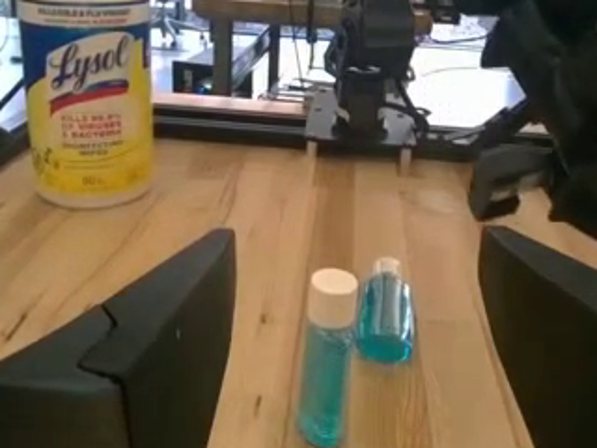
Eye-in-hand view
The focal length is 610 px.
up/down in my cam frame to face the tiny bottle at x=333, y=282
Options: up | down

down

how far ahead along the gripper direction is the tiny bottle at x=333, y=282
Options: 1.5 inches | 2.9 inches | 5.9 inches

5.9 inches

